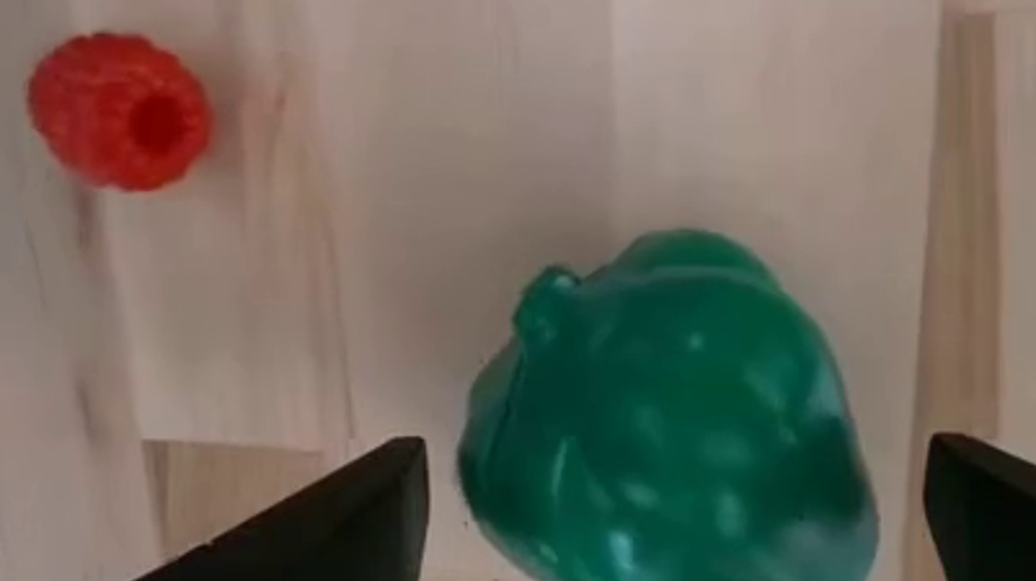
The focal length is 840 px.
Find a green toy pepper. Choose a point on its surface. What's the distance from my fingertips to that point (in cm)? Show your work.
Where the fingertips would meet: pixel (689, 469), depth ≈ 10.9 cm
Green toy pepper: pixel (670, 468), depth ≈ 8.7 cm
Forward = object depth − fingertip depth = 8.7 − 10.9 = -2.2 cm
Right of the fingertips ≈ -0.4 cm
Down from the fingertips ≈ -0.4 cm
Straight-line distance = √(forward² + right² + down²) = √((-2.2)² + (-0.4)² + (-0.4)²) = 2.3 cm
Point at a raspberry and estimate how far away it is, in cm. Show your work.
Position in the image: (122, 112)
Edges: (63, 166), (174, 55)
Apparent size = √((174 − 63)² + (166 − 55)²) = 157 px
True size ≈ 2.3 cm
Depth = focal length × true size / apparent size = 840 × 2.3 / 157 = 12.3 cm
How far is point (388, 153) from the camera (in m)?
0.13
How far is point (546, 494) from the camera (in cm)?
9.0
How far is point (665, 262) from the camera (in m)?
0.11
